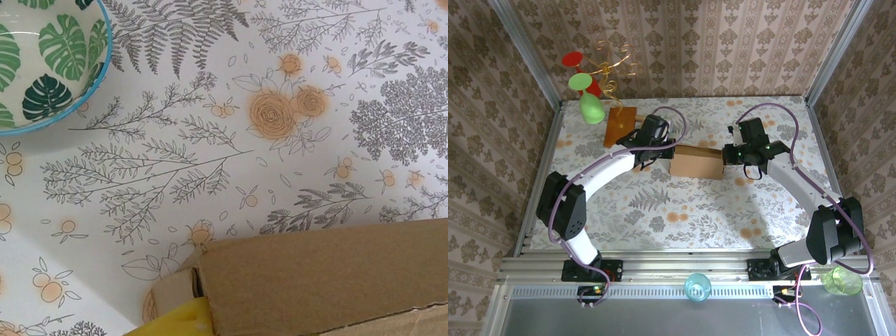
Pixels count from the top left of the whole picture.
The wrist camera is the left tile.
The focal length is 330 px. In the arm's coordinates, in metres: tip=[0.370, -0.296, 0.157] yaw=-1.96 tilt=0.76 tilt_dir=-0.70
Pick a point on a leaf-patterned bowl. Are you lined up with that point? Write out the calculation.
Leaf-patterned bowl: pixel (15, 53)
Going straight down, the gripper lands at: (164, 301)
Offset right in the picture ≈ -0.107 m
Offset up in the picture ≈ 0.164 m
Picture right, in the arm's axes = (cos(yaw), sin(yaw)) = (cos(-1.96), sin(-1.96)) = (-0.379, -0.925)
Picture up, in the arm's axes = (-sin(yaw), cos(yaw)) = (0.925, -0.379)
Move = offset right * picture right + offset up * picture up = -0.107 * (-0.379, -0.925) + 0.164 * (0.925, -0.379) = (0.192, 0.037) m
Target = tip + move = (0.370, -0.296) + (0.192, 0.037) = (0.562, -0.259) m
Distance to move = sqrt(0.192^2 + 0.037^2) = 0.196 m
Lined up (within 0.02 m)? 0.196 >= 0.02, so no
